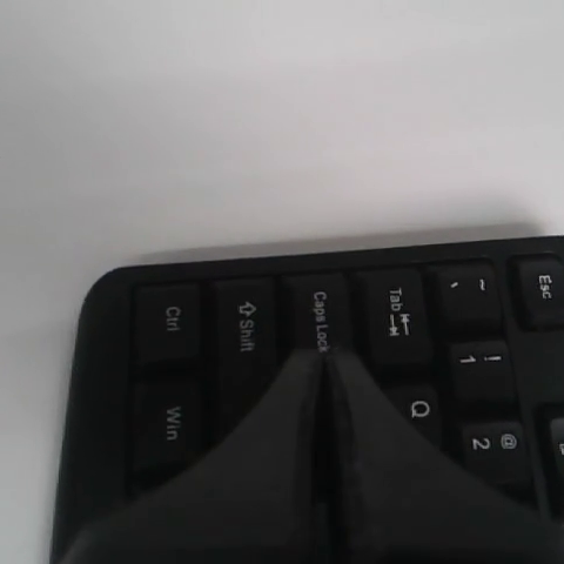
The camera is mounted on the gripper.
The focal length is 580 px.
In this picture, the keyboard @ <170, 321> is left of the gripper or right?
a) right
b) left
b) left
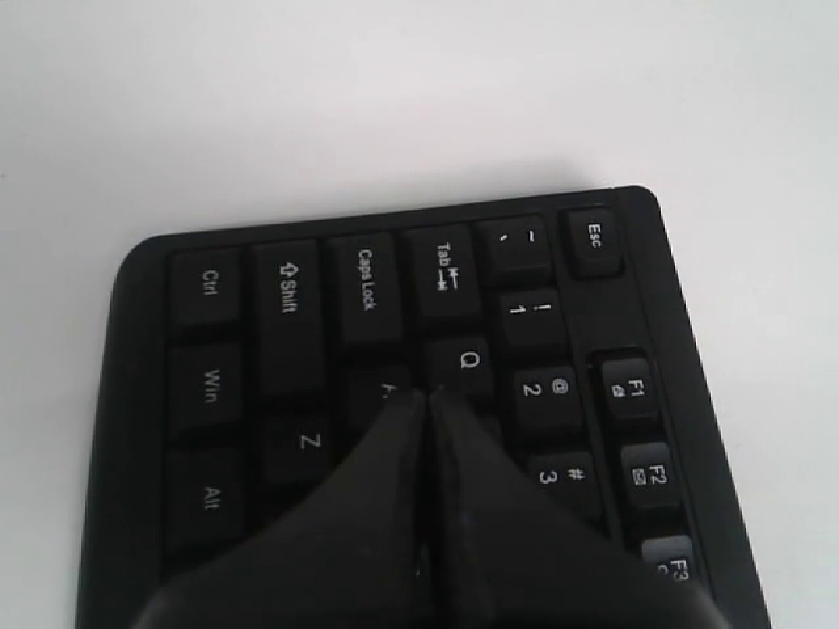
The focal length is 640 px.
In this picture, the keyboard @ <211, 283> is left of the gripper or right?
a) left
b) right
a) left
